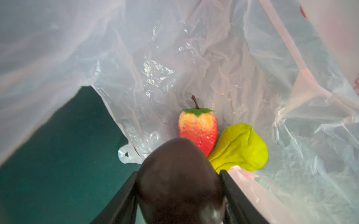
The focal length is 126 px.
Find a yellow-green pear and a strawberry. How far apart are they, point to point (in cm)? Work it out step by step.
Yellow-green pear: at (240, 145), depth ~ 17.6 cm
Strawberry: at (197, 128), depth ~ 17.4 cm
Offset in the image plane ~ 6.5 cm
Depth offset = 17.6 - 17.4 = 0.2 cm
Distance = sqrt(offset in the image plane**2 + depth offset**2) = sqrt(6.5**2 + 0.2**2) = 6.5 cm
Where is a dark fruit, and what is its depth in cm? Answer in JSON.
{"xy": [176, 189], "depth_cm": 6.7}
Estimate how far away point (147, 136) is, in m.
0.189
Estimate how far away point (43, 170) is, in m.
0.153
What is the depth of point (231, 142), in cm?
18.1
